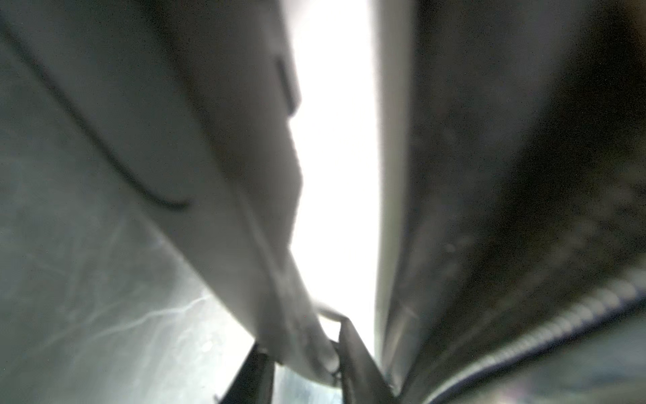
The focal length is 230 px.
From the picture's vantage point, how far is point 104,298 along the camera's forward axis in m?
0.076

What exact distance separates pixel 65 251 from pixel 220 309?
7.7 centimetres

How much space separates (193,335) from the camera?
112mm

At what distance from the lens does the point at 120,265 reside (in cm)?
7.9

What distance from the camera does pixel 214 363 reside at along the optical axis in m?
0.128

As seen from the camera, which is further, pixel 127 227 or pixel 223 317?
pixel 223 317

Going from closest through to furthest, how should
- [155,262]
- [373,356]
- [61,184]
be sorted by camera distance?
[61,184], [155,262], [373,356]

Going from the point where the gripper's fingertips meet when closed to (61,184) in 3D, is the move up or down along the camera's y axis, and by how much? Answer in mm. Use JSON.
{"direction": "up", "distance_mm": 56}

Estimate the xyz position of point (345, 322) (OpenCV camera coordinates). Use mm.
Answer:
(13, 44, 89)

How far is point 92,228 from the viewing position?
0.232 ft

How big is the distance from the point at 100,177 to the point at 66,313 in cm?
3.9

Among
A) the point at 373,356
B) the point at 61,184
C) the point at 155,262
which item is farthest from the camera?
the point at 373,356

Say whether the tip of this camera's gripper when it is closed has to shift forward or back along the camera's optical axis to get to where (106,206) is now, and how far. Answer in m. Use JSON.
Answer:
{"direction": "back", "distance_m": 0.020}

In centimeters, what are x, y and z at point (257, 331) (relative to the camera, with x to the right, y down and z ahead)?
(-1.7, 3.7, 7.0)

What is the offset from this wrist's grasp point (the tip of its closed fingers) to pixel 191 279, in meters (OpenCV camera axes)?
(-0.056, -0.017, 0.013)

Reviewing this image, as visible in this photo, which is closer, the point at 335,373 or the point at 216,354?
the point at 335,373

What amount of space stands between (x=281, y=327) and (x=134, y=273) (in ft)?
0.193

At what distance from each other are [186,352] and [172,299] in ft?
0.097

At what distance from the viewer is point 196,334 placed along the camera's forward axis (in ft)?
0.374

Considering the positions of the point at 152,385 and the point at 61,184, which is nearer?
the point at 61,184

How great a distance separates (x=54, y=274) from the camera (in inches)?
2.51

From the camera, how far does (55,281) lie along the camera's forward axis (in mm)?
64

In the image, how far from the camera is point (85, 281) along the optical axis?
7.0 centimetres

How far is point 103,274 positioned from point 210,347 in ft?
0.238

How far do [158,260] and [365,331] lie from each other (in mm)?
105

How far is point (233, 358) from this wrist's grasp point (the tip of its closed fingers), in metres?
0.081

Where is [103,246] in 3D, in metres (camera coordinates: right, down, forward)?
(-0.068, 0.014, 0.074)
